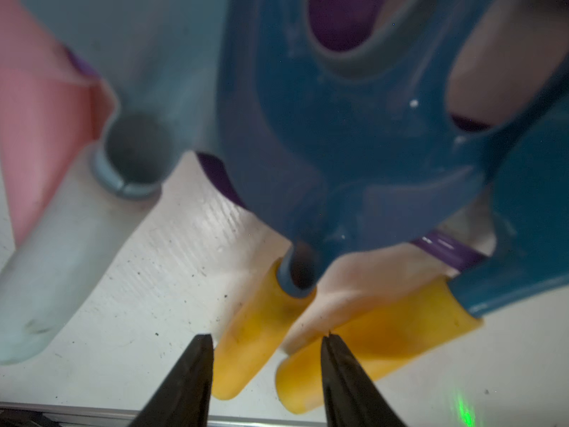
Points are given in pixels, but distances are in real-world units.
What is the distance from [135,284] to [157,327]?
1.49 inches

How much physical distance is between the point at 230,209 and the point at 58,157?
53 mm

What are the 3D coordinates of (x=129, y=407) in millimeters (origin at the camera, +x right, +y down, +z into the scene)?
(-160, 186, 238)

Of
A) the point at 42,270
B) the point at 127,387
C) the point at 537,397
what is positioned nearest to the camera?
the point at 42,270

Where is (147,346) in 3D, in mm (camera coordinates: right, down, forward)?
(-98, 88, 165)

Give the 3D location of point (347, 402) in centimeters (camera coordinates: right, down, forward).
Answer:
(1.7, 4.7, 6.4)

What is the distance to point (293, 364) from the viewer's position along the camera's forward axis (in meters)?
0.123

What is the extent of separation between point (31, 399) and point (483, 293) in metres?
0.464

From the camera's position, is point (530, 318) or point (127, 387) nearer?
point (530, 318)

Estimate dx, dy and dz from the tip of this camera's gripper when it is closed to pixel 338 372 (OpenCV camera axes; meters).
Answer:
(0.020, -0.006, -0.023)

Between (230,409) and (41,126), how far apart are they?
8.88 inches

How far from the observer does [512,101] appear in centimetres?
6.3

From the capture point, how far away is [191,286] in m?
0.123

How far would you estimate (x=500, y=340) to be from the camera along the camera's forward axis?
114 mm

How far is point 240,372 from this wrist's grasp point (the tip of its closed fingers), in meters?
0.026

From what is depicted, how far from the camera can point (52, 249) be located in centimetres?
5.4

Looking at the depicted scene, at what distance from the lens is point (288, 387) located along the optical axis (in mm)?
123

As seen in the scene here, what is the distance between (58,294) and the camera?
61mm

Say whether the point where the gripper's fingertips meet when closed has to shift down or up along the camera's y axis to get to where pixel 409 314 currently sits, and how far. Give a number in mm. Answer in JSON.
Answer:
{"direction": "up", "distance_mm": 18}

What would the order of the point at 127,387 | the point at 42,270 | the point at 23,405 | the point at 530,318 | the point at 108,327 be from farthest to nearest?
the point at 23,405, the point at 127,387, the point at 108,327, the point at 530,318, the point at 42,270

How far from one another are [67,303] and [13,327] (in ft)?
0.061

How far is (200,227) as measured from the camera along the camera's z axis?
0.102 metres

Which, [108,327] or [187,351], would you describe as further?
[108,327]

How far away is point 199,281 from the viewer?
0.395ft

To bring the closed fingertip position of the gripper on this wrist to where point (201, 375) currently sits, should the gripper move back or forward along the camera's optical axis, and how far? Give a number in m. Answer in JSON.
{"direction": "back", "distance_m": 0.022}

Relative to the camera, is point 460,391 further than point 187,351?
Yes

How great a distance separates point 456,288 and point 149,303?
14.7 centimetres
